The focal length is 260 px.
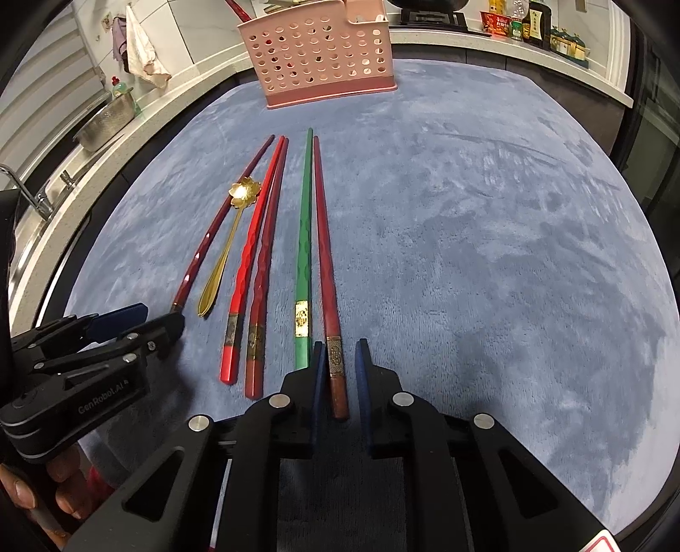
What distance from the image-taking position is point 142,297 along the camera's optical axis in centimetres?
17.3

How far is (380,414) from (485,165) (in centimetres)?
19.6

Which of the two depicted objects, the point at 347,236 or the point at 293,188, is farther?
the point at 293,188

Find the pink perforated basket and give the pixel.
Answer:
(322, 55)

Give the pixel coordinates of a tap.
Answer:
(24, 192)

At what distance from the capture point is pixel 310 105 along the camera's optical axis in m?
0.283

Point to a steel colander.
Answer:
(107,123)

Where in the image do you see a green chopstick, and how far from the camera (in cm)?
(303, 246), 15.8 cm

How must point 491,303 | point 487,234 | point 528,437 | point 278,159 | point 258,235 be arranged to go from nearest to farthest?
point 528,437 < point 491,303 < point 487,234 < point 258,235 < point 278,159

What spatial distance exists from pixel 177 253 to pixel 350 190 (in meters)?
0.148

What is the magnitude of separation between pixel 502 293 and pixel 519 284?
0.044 ft

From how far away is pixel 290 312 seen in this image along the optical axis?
14.1 centimetres

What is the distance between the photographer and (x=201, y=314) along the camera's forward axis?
148 mm

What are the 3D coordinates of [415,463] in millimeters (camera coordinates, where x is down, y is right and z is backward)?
(44, 18, -53)

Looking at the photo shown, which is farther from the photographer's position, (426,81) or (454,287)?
(426,81)

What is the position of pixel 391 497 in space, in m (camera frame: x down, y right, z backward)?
(0.092, 0.022, -0.085)

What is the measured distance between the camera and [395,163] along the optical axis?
188 millimetres

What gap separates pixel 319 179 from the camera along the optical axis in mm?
192

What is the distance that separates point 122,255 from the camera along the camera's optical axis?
0.212 metres

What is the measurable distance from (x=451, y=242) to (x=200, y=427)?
150 millimetres

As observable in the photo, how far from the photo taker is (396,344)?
12.1cm
